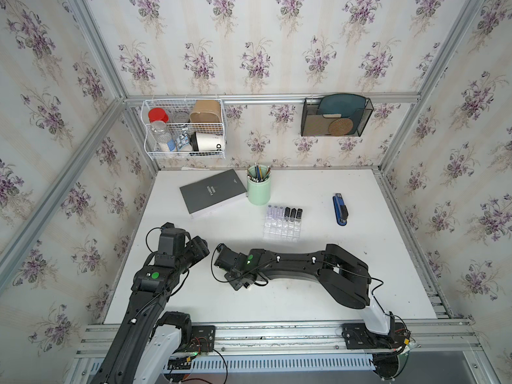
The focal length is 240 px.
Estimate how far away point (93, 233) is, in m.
0.823
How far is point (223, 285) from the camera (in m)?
0.874
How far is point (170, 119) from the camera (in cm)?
95.9
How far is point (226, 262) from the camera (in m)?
0.671
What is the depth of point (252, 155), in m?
1.216
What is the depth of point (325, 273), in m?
0.507
